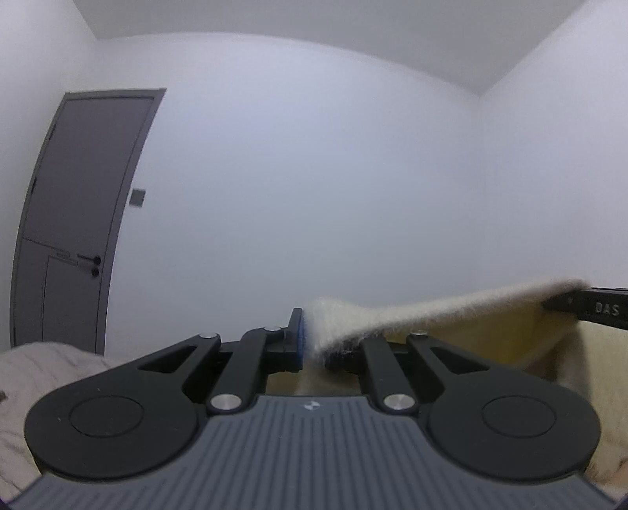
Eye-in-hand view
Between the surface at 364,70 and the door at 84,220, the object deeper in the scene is the surface at 364,70.
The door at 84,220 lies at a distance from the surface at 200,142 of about 80 centimeters.
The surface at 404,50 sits 152 centimeters from the camera.
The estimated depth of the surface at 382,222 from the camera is 154 centimeters.
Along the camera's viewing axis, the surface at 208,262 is 139 centimeters out.
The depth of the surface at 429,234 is 158 centimeters.
